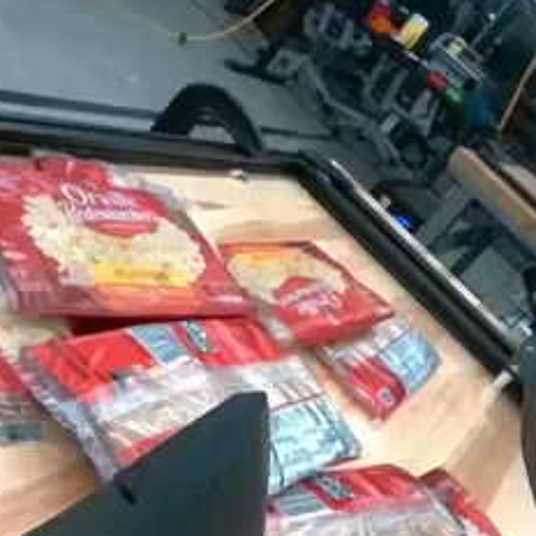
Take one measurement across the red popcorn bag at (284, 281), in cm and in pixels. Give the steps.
Real size ≈ 10.3 cm
Opposite edges: (237, 243), (352, 337)
Apparent size = √((352 − 237)² + (337 − 243)²) = 149 px
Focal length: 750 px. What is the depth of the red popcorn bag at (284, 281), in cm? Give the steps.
Depth = focal length × real size / apparent size = 750 × 10.3 / 149 = 51.8 cm
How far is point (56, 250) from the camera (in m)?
0.357
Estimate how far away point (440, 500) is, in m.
0.410
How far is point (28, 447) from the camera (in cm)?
28.5
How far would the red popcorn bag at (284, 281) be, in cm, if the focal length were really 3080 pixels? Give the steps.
Depth = focal length × real size / apparent size = 3080 × 10.3 / 149 = 212.9 cm
